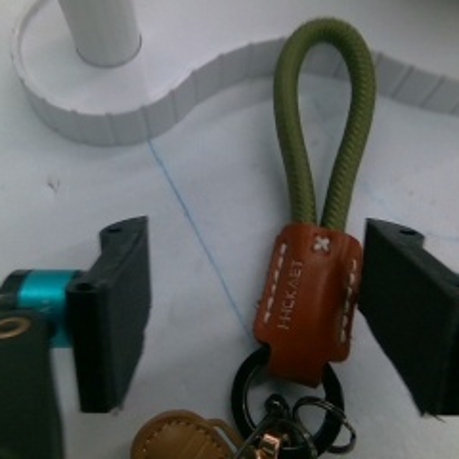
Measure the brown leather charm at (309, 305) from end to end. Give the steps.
Physical size: about 3.8 cm
Endpoints: (291, 378), (328, 230)
Apparent size = sqrt((328 - 291)^2 + (378 - 230)^2) = 153 px
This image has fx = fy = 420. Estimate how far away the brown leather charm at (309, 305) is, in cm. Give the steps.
Distance from the camera = focal length * physical size / apparent size = 420 * 3.8 / 153 = 10.4 cm
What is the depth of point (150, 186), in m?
0.125
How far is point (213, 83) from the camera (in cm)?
13.3
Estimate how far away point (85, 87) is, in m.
0.121
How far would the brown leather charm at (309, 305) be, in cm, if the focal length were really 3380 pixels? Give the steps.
Distance from the camera = focal length * physical size / apparent size = 3380 * 3.8 / 153 = 83.9 cm
